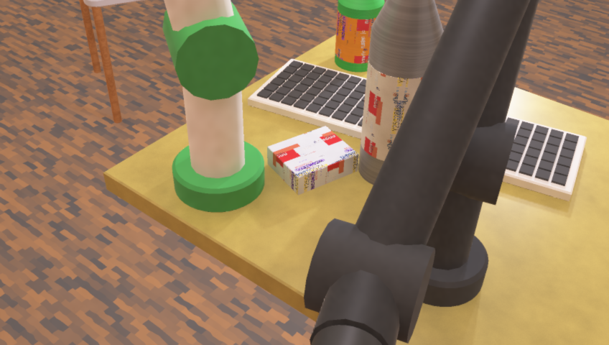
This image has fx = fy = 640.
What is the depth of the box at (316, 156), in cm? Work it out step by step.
True size ≈ 9.2 cm
Opposite edges: (277, 173), (347, 144)
Apparent size = √((347 - 277)² + (173 - 144)²) = 76 px
Distance from the camera = focal length · true size / apparent size = 640 · 9.2 / 76 = 77.5 cm
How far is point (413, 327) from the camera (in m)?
0.462
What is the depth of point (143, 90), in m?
2.419
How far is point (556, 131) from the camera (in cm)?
83.0
